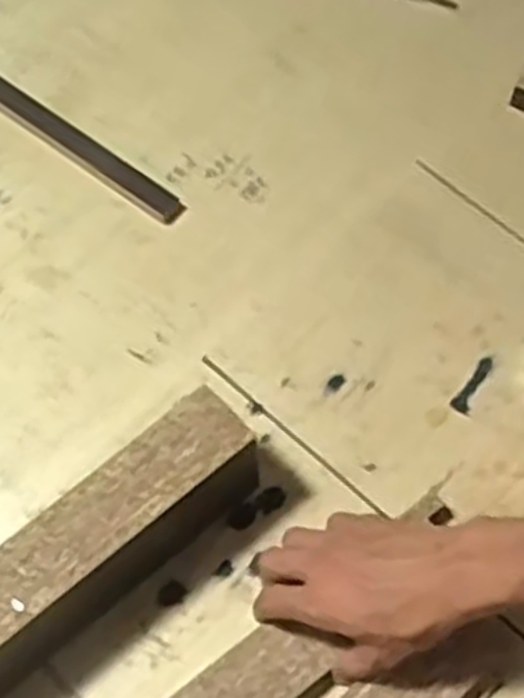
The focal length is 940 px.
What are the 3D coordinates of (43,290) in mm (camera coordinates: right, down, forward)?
(-167, -42, 726)

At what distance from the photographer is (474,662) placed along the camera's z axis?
1.922ft

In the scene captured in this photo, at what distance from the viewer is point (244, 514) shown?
64.0 cm

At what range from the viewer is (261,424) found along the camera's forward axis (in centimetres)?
67.5

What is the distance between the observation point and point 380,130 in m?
0.787

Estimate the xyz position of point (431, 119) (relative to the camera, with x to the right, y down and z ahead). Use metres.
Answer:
(0.132, -0.173, 0.793)

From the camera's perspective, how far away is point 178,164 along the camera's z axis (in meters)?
0.782

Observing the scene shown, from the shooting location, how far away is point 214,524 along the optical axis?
635mm

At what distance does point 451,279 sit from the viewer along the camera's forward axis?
733 mm

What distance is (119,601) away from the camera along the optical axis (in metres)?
0.608

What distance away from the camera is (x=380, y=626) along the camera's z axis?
0.505 metres

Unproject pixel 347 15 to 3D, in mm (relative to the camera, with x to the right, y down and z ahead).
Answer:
(69, -269, 850)

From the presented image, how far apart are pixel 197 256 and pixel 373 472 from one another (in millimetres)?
217

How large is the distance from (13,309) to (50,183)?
112 mm
